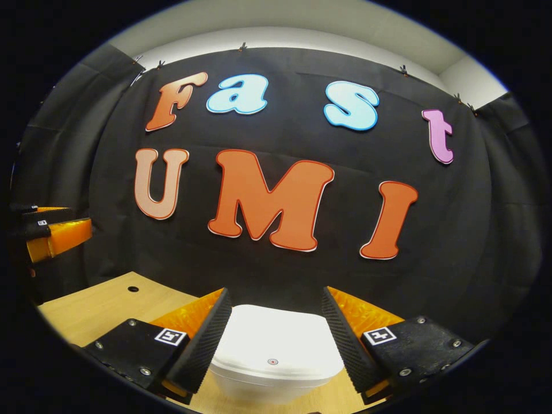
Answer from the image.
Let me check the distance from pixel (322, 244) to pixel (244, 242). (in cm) In the real scene, pixel (322, 244) and pixel (244, 242) are separated by 24.8cm, point to point.
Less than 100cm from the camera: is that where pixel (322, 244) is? yes
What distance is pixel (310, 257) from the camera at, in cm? Seen from the camera, pixel (310, 257) lies at a depth of 55.9cm.
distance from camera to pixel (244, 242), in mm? Looking through the camera, pixel (244, 242) is about 572mm away.
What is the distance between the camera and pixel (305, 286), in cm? The range from the camera to pixel (305, 286) is 58.2cm.
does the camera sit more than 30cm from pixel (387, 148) yes
